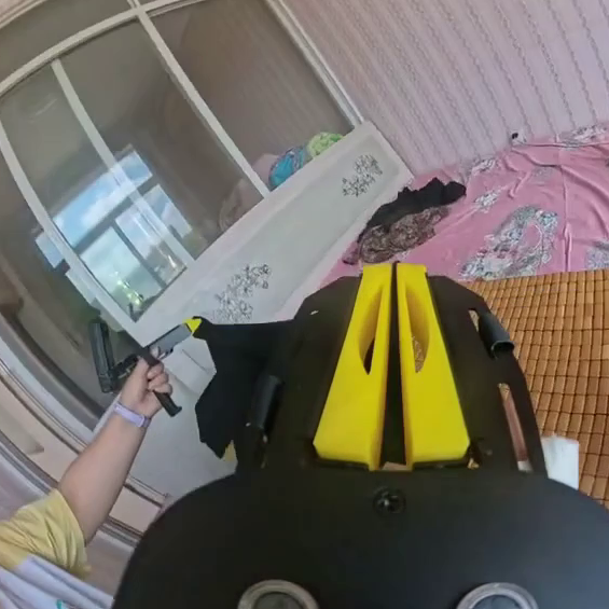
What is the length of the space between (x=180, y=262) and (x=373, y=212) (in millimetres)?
1110

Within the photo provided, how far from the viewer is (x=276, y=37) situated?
1.525 metres

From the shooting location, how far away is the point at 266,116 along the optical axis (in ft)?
5.302

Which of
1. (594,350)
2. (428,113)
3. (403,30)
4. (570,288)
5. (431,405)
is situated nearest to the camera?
(431,405)

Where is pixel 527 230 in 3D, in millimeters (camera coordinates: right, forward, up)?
(748, 809, 241)

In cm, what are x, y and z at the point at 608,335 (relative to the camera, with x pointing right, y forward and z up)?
(62.1, 41.7, -9.4)

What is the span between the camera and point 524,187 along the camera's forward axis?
96.2 centimetres

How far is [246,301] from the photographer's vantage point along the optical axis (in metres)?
1.394

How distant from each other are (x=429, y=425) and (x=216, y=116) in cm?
184.5

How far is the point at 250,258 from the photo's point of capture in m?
1.421

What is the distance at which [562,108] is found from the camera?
3.100ft

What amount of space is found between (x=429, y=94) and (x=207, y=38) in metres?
1.414

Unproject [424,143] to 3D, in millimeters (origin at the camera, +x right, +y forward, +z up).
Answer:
(747, 1680, 1053)

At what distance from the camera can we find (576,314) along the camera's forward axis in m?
0.510

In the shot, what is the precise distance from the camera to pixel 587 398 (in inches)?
15.48

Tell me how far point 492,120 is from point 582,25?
76.7 cm

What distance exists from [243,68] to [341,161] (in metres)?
0.861

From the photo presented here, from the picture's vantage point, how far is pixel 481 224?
40.02 inches

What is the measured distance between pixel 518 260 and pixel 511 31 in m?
1.271

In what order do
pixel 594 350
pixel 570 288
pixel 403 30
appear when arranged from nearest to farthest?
pixel 594 350, pixel 570 288, pixel 403 30

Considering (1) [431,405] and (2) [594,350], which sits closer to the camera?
(1) [431,405]

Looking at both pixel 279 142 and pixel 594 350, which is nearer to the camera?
pixel 594 350
